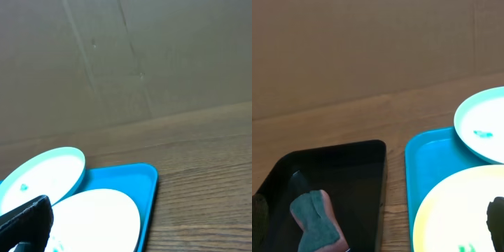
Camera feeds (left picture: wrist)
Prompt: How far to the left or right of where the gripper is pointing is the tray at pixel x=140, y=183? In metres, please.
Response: 0.035 m to the left, more or less.

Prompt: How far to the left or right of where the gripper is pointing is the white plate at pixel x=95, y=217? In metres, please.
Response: 0.099 m to the left, more or less.

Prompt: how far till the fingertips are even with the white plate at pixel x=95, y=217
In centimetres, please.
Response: About 18.4 cm.

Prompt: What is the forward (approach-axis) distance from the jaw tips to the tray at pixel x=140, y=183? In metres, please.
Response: It's 0.252 m.

